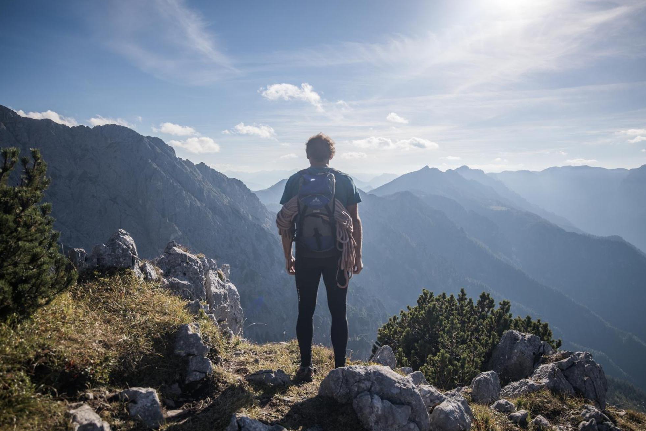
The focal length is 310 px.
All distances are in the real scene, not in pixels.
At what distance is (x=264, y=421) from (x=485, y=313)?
520 inches

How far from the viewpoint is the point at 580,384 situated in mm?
7187

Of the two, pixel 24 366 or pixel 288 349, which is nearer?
pixel 24 366

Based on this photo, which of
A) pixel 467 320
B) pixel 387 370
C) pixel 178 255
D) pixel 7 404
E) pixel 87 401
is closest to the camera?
pixel 7 404

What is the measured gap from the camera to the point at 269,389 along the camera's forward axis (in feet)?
17.7

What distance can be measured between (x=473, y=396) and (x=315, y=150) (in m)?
6.60

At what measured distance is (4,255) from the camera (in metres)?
4.47

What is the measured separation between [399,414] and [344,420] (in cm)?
79

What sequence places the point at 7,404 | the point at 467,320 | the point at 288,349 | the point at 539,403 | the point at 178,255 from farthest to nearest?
the point at 467,320, the point at 178,255, the point at 288,349, the point at 539,403, the point at 7,404

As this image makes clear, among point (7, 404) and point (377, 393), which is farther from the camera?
point (377, 393)

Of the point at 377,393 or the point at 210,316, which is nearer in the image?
the point at 377,393

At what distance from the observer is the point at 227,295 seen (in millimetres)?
12779

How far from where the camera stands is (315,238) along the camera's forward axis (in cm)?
577

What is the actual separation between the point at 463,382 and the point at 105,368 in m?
8.92

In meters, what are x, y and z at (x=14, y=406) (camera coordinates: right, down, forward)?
(-3.32, 2.06, 3.35)

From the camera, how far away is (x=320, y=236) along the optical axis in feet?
18.9

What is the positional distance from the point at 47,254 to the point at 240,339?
4.97m

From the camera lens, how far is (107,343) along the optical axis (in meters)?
4.80

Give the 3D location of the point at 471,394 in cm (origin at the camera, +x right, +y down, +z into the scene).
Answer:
(346, 417, 721)

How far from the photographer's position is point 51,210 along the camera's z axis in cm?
620

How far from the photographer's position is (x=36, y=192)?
5263mm

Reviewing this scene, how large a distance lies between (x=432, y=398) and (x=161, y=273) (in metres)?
8.43

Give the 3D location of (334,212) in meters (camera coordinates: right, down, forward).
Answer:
(0.22, -0.05, 5.82)
